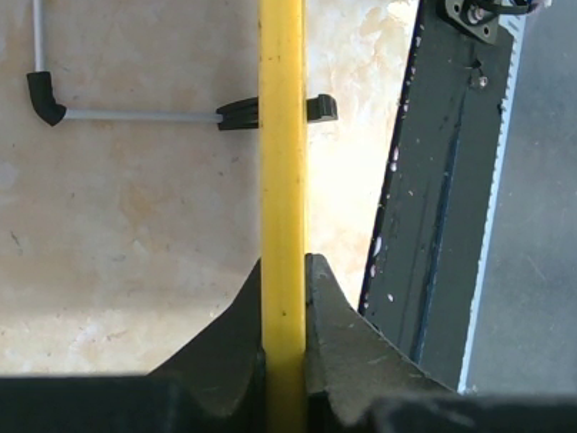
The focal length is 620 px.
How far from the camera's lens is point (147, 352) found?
0.329 metres

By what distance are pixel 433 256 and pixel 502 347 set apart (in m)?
0.121

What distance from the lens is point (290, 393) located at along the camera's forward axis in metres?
0.081

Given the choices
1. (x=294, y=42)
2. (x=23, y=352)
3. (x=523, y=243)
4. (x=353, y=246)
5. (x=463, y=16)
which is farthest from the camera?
(x=523, y=243)

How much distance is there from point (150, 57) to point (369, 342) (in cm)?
26.8

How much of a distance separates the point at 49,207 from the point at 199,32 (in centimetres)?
12.8

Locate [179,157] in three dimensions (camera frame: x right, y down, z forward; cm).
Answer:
(-6.0, -3.2, 33.8)

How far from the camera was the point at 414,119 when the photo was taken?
459mm

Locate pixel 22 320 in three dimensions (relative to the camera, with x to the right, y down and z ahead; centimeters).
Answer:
(-12.4, 4.8, 28.9)

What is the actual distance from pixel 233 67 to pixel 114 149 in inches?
3.48

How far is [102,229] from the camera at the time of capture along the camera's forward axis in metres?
0.312

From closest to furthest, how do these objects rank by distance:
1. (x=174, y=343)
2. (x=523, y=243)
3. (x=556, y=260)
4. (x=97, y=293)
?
1. (x=97, y=293)
2. (x=174, y=343)
3. (x=523, y=243)
4. (x=556, y=260)

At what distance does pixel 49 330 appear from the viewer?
0.297 m

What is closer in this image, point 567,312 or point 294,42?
point 294,42

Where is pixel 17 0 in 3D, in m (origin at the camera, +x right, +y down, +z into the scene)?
(-0.126, -0.101, 0.282)

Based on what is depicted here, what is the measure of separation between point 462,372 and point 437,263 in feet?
0.306

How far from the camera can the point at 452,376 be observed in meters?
0.486

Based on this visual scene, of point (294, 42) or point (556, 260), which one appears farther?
point (556, 260)

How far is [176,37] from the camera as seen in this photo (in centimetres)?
33.4

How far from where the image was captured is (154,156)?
329mm

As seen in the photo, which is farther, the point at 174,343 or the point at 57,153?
the point at 174,343

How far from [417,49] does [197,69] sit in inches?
7.60

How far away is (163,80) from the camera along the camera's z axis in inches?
13.01
